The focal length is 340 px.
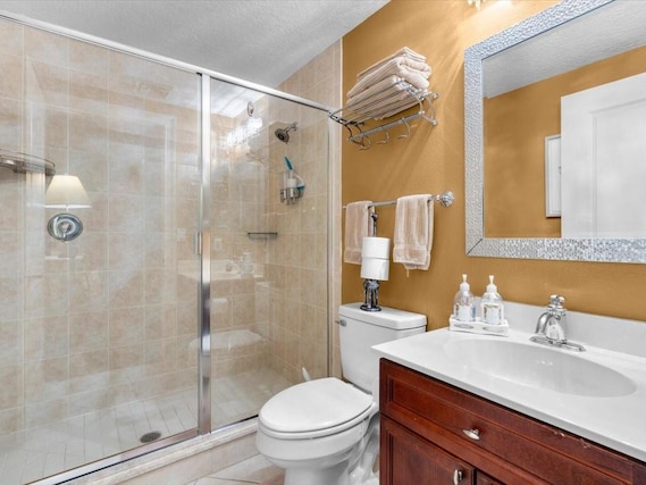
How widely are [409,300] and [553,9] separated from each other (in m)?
1.20

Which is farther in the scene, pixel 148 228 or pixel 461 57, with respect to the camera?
pixel 148 228

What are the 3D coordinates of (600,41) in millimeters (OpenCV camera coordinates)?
(843, -612, 1016)

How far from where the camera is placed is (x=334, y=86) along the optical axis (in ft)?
6.87

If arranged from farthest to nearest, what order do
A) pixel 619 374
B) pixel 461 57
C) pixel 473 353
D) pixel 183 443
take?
pixel 183 443 → pixel 461 57 → pixel 473 353 → pixel 619 374

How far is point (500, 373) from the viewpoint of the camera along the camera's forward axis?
3.48ft

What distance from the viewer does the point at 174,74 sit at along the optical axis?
200cm

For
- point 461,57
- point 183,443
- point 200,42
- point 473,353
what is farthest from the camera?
point 200,42

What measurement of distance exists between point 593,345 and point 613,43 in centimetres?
89

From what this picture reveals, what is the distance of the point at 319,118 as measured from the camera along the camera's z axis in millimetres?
2133

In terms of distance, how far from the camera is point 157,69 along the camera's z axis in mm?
2037

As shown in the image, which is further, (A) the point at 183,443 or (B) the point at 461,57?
(A) the point at 183,443

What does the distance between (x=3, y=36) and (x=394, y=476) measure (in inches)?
105

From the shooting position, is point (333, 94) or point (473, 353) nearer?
point (473, 353)

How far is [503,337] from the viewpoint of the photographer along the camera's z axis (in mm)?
1100

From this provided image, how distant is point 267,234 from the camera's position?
2297 millimetres

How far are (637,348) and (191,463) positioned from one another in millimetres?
1801

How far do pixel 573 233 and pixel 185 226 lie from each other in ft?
6.49

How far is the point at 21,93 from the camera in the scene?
184 cm

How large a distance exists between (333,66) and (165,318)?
76.6 inches

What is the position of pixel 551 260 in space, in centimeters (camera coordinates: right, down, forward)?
(75, 6, 110)

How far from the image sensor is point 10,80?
1815 millimetres

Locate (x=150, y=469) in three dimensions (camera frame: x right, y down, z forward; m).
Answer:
(-0.76, 1.00, 1.50)
